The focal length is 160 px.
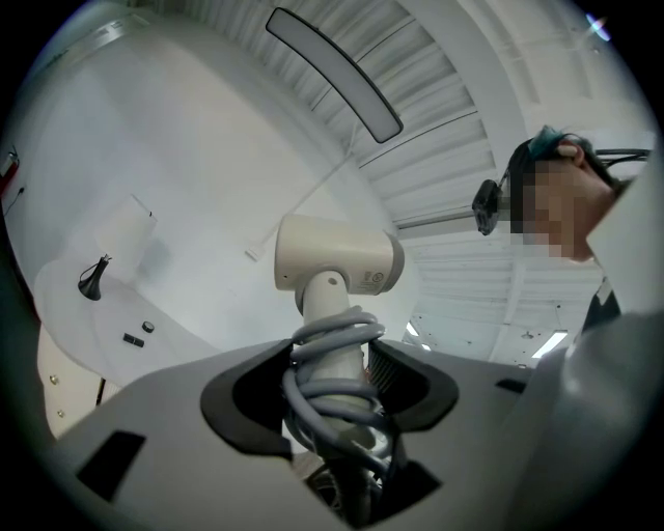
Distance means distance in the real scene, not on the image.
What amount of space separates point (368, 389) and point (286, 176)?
1241mm

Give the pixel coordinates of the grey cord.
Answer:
[334, 345]

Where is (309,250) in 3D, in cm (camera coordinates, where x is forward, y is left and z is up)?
(11.2, 1.6, 1.0)

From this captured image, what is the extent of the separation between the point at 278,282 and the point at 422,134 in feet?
5.12

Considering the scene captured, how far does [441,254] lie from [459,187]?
0.86 m

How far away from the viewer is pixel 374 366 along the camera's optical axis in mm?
84

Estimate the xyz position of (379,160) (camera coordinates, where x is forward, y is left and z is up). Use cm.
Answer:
(133.3, -45.4, 102.1)

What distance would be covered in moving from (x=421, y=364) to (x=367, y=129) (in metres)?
1.24

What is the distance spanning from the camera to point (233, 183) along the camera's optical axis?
0.81 metres

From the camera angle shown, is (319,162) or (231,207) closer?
(231,207)

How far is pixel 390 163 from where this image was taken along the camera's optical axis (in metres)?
1.30

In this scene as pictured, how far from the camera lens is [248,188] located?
86.8 cm

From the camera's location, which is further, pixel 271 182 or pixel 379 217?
pixel 379 217

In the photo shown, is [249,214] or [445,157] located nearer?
[249,214]

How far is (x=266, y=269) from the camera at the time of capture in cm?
90.9

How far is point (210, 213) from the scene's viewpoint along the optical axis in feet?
2.41

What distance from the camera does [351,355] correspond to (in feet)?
0.28

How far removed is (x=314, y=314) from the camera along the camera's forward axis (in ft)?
0.34
